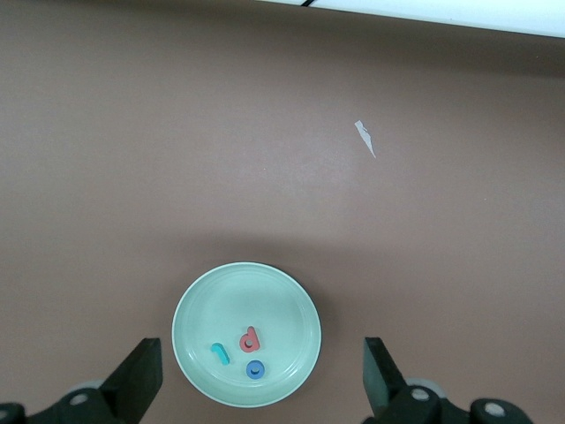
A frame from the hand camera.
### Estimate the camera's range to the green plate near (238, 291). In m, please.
About 0.469 m

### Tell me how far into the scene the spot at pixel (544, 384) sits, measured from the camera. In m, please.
About 0.472 m

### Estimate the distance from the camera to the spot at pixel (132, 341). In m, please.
About 0.480 m

